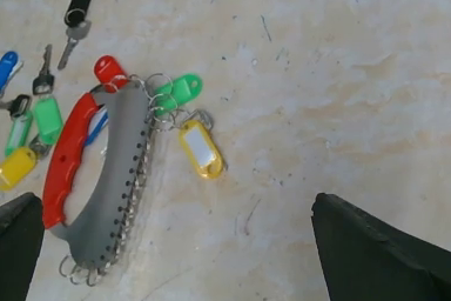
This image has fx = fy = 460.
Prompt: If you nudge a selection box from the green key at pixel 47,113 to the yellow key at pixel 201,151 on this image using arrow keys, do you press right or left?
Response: Right

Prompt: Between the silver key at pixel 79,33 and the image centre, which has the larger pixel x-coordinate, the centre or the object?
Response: The centre

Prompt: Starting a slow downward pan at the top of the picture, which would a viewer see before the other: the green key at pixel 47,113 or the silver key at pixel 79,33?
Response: The silver key

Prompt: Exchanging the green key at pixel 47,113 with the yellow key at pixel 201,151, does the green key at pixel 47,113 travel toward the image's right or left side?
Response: Right

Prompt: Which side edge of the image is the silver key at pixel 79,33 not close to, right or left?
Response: Right

